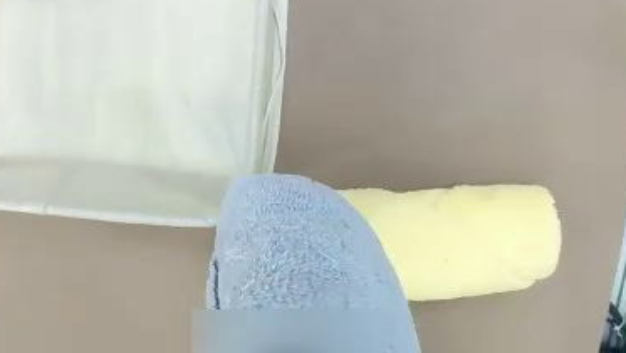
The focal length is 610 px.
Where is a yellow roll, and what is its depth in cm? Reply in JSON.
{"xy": [457, 242], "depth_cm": 42.7}
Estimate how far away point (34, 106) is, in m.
0.514
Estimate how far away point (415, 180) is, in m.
0.493
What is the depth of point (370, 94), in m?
0.482
